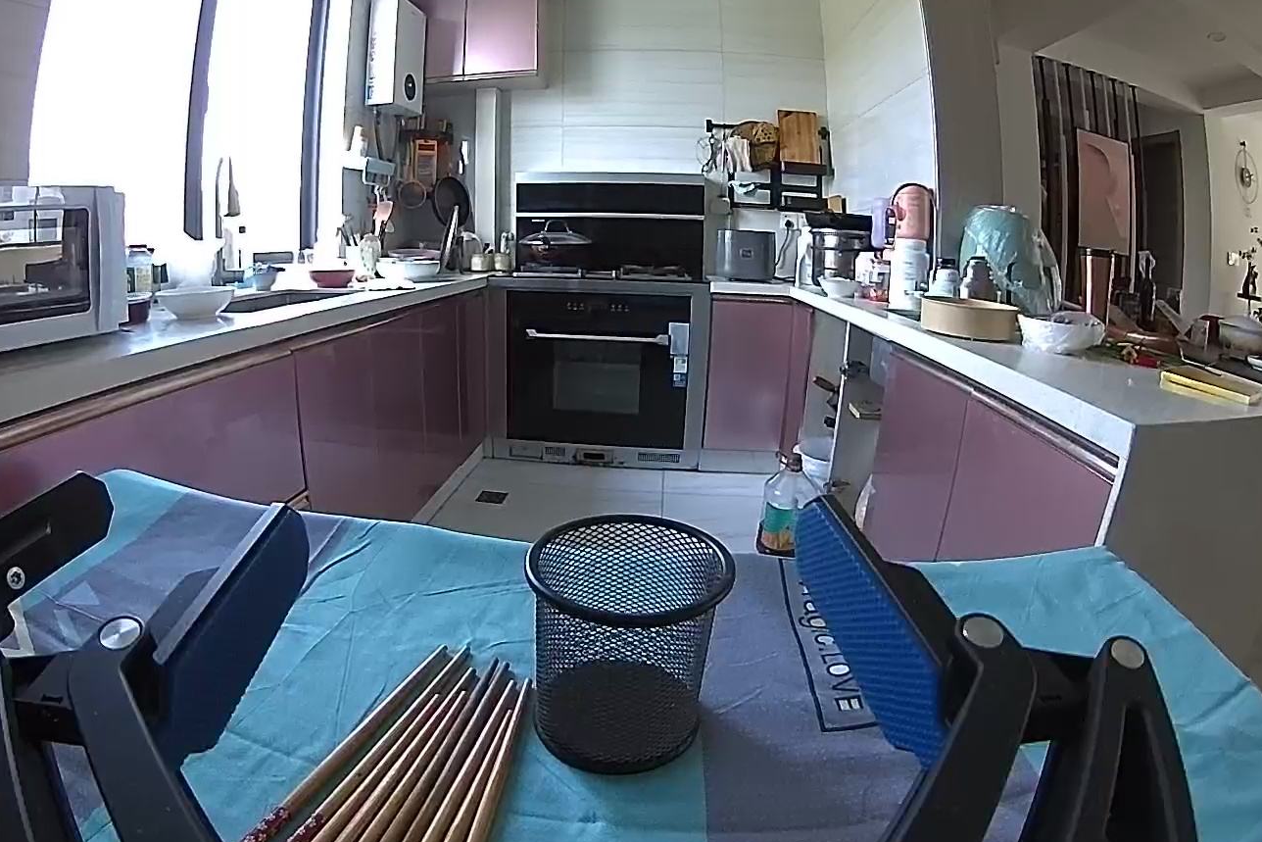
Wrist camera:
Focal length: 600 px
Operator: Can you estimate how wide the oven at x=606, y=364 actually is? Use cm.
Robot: 83 centimetres
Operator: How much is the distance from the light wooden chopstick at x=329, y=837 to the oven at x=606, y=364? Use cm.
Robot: 233 centimetres
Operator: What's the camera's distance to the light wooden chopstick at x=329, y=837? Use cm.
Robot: 16 centimetres
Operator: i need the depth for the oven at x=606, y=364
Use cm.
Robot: 247 centimetres
